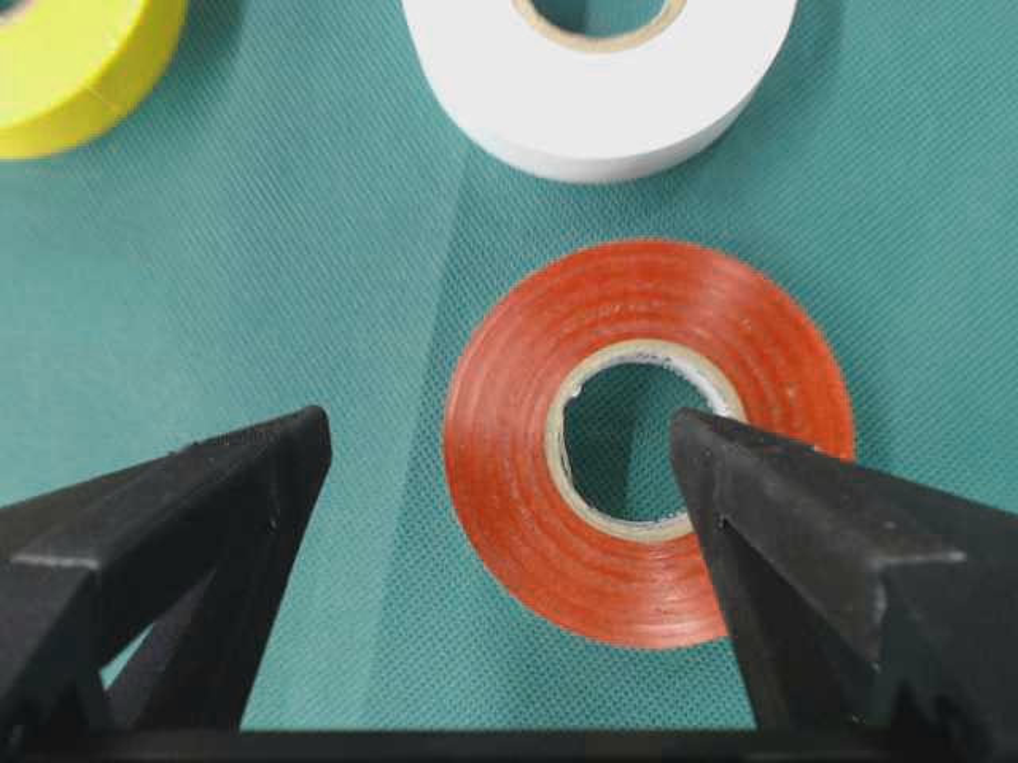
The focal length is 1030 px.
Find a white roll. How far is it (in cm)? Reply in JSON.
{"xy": [605, 96], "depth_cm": 19.1}
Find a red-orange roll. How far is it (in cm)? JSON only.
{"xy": [638, 302], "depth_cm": 19.0}
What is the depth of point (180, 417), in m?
0.208
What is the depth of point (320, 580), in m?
0.204
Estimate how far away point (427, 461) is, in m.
0.205
